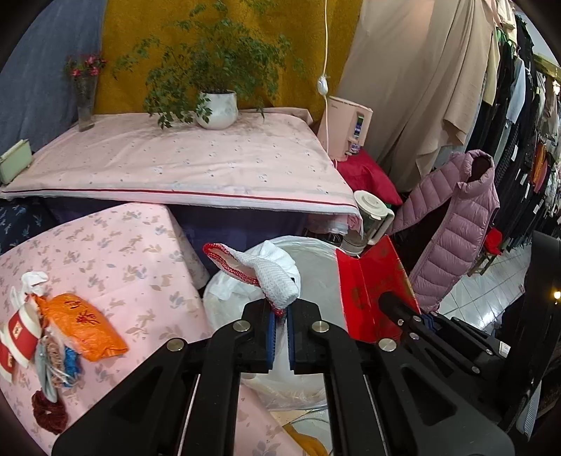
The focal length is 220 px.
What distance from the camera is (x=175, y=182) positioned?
0.412m

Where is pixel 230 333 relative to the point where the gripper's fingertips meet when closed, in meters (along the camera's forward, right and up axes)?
(-0.056, -0.019, -0.006)

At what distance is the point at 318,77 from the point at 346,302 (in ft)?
2.988

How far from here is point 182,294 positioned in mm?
276

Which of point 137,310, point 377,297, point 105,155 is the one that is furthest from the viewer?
point 105,155

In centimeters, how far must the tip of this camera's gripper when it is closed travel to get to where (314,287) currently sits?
30.1

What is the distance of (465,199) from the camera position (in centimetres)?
52.6

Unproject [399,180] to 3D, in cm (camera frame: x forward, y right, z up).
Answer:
(102.5, 63.9, 25.5)

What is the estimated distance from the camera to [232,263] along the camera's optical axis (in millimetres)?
139

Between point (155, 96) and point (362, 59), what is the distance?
2.684 ft

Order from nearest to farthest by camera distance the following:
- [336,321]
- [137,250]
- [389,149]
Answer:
[137,250], [336,321], [389,149]

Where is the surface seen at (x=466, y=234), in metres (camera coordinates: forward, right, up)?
(0.511, 0.605, -0.023)

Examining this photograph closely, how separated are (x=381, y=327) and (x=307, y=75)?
943mm

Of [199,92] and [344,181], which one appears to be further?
[199,92]

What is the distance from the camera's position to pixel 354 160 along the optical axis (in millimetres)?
847

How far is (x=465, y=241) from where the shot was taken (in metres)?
0.513

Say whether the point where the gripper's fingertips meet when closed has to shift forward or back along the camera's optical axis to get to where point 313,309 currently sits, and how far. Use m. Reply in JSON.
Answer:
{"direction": "back", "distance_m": 0.035}

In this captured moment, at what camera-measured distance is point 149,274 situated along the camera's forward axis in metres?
0.285

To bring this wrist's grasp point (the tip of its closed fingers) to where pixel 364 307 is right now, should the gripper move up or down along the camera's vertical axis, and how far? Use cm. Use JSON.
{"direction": "down", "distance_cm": 3.9}

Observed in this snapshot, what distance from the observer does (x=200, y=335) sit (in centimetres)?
23.7

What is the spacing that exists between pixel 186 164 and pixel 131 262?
0.287 meters

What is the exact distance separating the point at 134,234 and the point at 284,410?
1.262 ft

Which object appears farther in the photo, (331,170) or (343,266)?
(331,170)

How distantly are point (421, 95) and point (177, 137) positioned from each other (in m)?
1.067

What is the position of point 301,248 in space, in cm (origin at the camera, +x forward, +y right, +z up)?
(37.2, 3.5, -3.5)

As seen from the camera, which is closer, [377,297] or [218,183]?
[377,297]

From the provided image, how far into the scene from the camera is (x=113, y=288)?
0.250 meters
